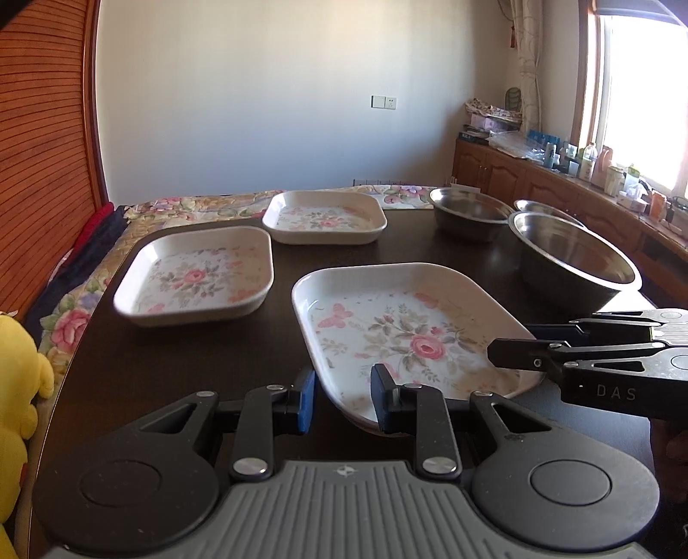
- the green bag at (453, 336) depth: Not visible
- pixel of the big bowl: (574, 258)
